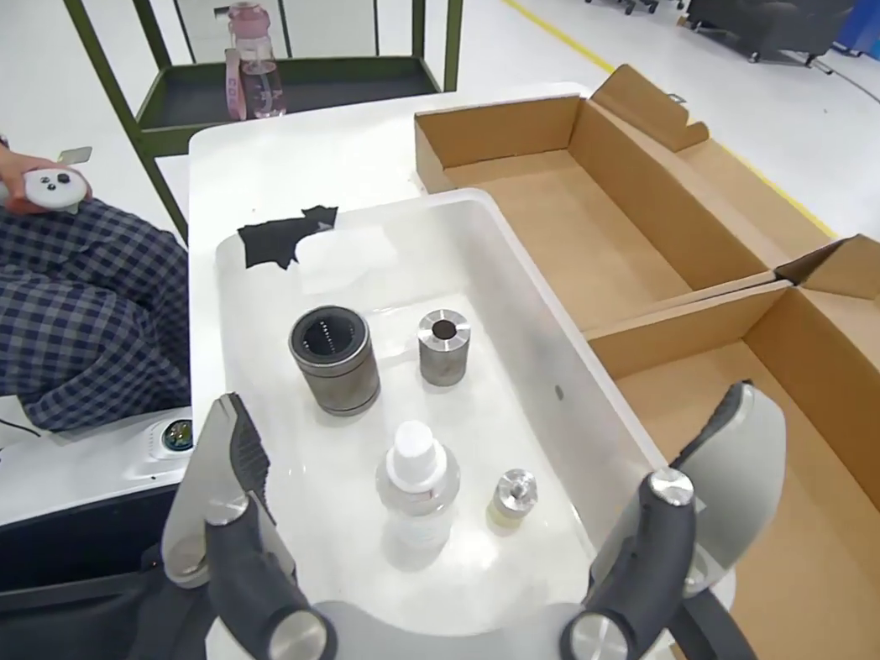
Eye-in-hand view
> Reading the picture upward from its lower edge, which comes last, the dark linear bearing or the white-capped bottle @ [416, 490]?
the dark linear bearing
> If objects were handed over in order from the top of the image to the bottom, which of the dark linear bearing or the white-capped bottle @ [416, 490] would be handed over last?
the white-capped bottle
